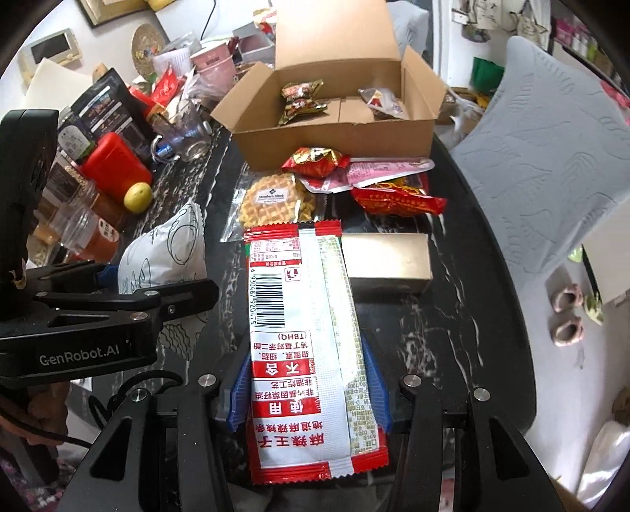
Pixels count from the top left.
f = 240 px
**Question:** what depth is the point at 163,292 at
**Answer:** ~10.2 cm

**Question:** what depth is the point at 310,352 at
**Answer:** ~9.8 cm

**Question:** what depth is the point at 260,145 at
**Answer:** ~25.6 cm

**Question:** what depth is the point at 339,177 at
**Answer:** ~23.8 cm

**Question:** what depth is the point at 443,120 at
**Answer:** ~127.6 cm

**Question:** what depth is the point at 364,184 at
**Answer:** ~23.4 cm

